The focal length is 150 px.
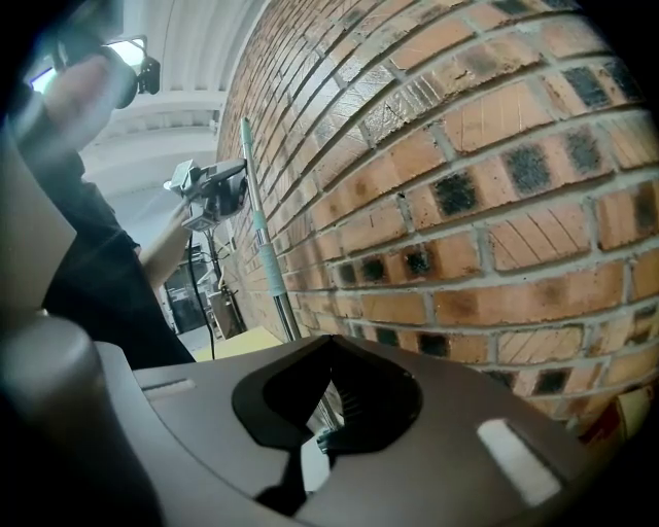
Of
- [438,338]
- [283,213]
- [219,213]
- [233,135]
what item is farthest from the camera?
[233,135]

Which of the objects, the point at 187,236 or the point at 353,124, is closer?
the point at 353,124

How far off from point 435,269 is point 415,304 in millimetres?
57

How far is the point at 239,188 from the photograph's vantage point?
29.8 cm

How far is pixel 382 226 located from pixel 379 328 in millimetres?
170

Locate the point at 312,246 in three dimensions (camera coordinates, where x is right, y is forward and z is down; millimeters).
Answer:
(-40, 332, -32)

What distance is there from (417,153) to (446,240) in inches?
3.98

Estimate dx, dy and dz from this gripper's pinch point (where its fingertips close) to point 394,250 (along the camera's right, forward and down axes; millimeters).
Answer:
(91, 89, -67)

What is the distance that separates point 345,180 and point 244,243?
794mm

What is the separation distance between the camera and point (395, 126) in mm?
143

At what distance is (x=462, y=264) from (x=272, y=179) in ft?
1.52

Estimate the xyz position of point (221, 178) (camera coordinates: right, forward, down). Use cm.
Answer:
(-22.3, 25.7, -16.9)

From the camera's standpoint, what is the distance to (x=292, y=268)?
1.406ft

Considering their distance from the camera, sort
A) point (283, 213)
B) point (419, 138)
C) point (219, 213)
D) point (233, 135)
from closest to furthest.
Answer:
1. point (419, 138)
2. point (219, 213)
3. point (283, 213)
4. point (233, 135)

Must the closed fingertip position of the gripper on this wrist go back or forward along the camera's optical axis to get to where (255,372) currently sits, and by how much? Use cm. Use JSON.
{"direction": "back", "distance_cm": 5.5}

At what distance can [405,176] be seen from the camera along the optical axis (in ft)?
0.52

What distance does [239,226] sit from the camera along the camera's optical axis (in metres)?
0.85

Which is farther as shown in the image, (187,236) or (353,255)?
(187,236)

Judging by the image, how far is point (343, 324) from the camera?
1.057 ft

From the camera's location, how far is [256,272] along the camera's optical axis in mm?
757

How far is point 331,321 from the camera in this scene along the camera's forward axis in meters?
0.36

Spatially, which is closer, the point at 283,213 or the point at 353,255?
the point at 353,255

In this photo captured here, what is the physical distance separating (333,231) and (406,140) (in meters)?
0.18

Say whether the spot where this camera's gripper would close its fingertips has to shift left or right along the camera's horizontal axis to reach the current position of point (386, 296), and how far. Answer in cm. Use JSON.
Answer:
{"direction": "right", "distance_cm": 9.0}

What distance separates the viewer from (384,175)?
17.6 cm

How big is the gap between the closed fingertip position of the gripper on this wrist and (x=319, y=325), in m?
0.32

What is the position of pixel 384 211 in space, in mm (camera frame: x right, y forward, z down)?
(70, 191, -65)
